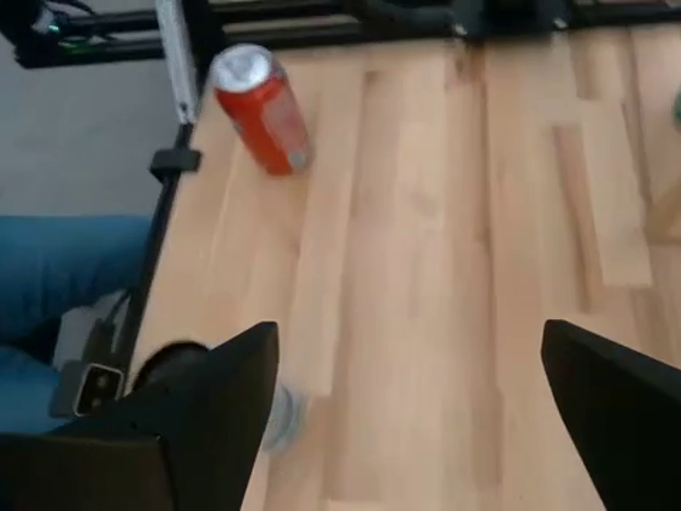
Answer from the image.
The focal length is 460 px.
Which one is closer to the lens, the spot at column 475, row 199 or the spot at column 277, row 427, in this image?
The spot at column 277, row 427.
How far is the spot at column 281, row 359 from where the picture was taken?
42 cm.
am i right that the spot at column 247, row 337 is further from camera than the spot at column 105, row 345
Nope.
Let me know the depth of the spot at column 175, row 315.
46 cm.
Let me know the depth of the spot at column 471, row 80.
50 cm.
